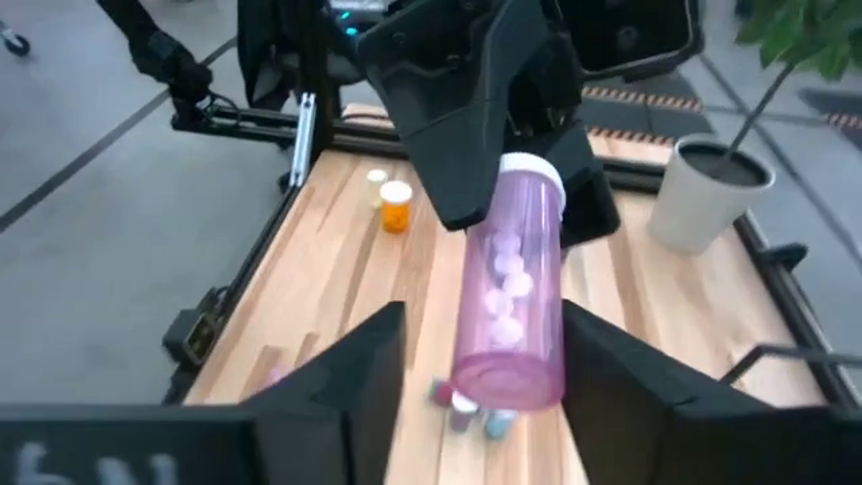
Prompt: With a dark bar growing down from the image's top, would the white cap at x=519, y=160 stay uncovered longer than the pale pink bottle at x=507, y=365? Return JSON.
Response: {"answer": "no"}

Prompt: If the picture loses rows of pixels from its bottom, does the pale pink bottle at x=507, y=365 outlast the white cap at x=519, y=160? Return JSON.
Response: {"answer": "no"}

